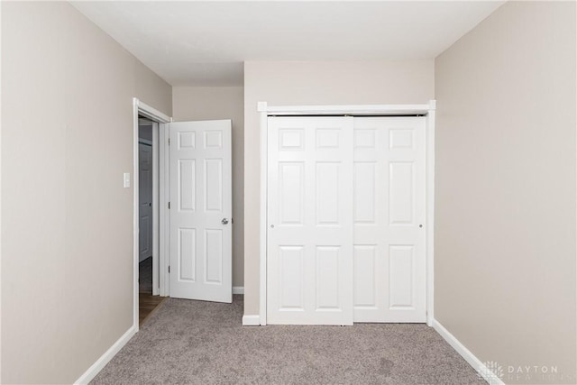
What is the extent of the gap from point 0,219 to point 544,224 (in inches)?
107

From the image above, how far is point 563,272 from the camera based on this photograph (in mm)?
1627

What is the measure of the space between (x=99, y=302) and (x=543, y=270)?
283cm

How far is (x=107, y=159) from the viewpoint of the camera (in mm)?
2445

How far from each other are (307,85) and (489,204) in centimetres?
180

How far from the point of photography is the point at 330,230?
3074mm

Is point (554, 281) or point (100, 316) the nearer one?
point (554, 281)

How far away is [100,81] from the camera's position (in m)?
2.35

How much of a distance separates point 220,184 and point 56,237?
1842mm

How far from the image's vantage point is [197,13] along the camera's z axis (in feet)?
7.04

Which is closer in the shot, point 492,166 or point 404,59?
point 492,166

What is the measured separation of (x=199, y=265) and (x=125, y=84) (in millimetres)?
2007

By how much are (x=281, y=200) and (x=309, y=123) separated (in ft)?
2.55

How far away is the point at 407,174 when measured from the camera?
306 cm

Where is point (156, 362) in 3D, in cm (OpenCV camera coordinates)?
(-98, 126, 242)

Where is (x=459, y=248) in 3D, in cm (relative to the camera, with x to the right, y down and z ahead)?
(136, 44, 257)

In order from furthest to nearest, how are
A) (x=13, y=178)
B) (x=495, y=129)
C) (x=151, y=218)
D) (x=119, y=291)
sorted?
(x=151, y=218) > (x=119, y=291) > (x=495, y=129) > (x=13, y=178)

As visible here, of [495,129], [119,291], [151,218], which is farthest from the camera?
[151,218]

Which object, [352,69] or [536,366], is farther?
[352,69]

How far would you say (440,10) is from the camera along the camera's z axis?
2.11 metres

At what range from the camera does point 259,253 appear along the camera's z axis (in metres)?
3.06

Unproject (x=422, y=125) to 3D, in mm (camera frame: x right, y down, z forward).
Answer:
(1254, -625, 3039)

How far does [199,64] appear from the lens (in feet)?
10.2
